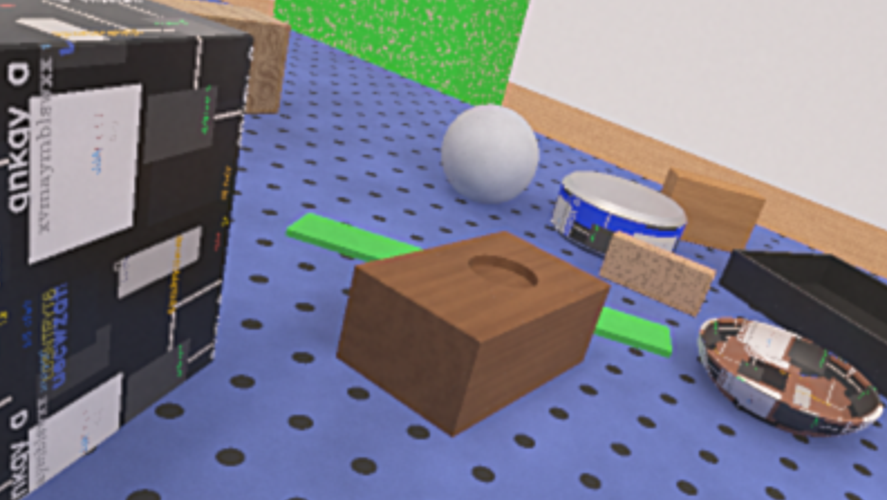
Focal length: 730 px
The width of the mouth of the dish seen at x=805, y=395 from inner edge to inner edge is 8 cm.
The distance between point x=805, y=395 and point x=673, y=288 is 9 cm.
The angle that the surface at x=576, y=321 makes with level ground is 90 degrees.
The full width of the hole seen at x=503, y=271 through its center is 3 cm.
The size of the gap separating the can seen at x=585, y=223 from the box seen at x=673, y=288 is 2 cm.
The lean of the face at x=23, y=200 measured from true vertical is 0 degrees.
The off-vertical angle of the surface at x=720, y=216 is 0 degrees.
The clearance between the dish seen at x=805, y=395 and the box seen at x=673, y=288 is 3 cm.
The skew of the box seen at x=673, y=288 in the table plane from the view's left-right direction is 30 degrees.
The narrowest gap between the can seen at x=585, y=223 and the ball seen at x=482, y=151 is 2 cm.
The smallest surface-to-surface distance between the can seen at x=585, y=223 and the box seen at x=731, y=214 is 2 cm.
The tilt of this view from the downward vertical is 68 degrees.
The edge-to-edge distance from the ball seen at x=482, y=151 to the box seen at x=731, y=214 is 11 cm.
